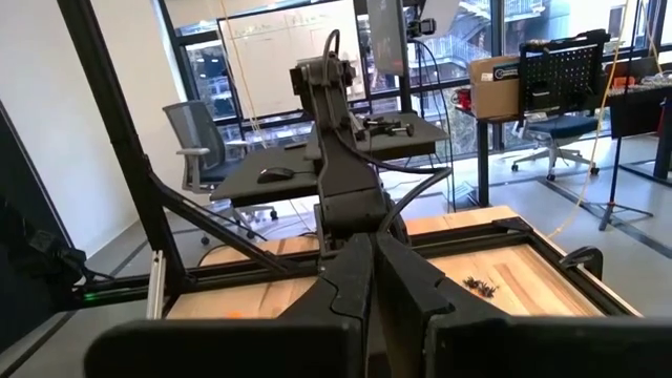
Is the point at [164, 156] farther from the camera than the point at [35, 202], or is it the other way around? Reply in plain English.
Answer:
In terms of distance to the camera, between the point at [164, 156] and the point at [35, 202] the larger belongs to the point at [164, 156].
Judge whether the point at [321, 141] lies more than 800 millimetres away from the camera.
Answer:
no
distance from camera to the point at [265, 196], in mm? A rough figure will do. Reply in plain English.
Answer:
The photo places the point at [265, 196] at a depth of 1088 millimetres.
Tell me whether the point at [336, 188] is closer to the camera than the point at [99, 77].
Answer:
yes
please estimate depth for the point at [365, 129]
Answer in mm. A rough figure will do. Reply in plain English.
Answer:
Relative to the camera, the point at [365, 129] sits at a depth of 1224 millimetres.
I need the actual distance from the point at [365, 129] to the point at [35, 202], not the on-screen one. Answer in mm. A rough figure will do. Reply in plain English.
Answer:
The estimated distance from the point at [35, 202] to the point at [365, 129] is 2286 millimetres.
